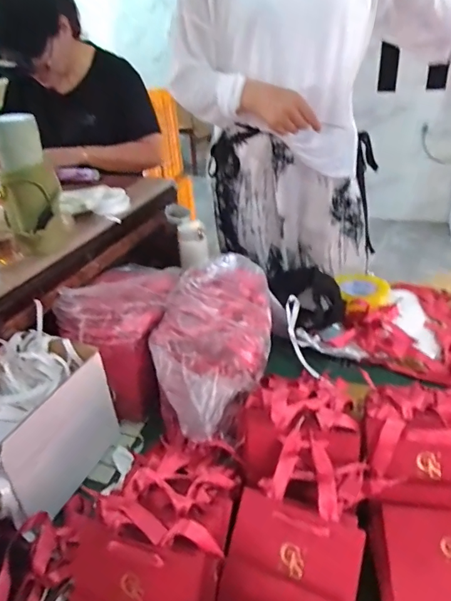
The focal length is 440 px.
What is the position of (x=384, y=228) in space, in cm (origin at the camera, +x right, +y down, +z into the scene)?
(81.5, -37.2, 225.6)

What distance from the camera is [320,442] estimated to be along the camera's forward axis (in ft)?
1.77

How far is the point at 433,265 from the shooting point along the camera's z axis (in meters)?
2.14

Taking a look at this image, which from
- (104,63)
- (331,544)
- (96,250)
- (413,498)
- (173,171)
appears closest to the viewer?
(331,544)

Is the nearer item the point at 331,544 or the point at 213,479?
the point at 331,544

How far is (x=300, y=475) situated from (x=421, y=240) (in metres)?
1.99

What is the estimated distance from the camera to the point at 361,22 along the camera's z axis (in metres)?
0.88

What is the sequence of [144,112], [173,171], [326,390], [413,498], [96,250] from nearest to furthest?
1. [413,498]
2. [326,390]
3. [96,250]
4. [144,112]
5. [173,171]

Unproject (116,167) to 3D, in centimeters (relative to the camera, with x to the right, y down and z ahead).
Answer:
(-32.2, -39.2, 128.5)

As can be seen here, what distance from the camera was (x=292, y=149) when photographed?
3.062ft

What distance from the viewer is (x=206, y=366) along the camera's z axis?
626mm

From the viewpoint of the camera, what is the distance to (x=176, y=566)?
17.41 inches

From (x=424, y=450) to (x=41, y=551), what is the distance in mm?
471

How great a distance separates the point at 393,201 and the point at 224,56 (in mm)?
1938

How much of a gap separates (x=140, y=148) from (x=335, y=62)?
667mm

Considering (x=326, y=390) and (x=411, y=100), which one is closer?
(x=326, y=390)

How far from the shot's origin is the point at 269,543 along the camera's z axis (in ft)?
1.61

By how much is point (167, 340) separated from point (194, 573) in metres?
0.31

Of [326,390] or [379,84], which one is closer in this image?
[326,390]

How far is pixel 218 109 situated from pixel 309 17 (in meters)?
0.26

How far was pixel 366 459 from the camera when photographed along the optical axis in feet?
1.77

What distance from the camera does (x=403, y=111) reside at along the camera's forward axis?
2261mm

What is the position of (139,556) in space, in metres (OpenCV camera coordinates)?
(-0.088, 0.262, 0.451)
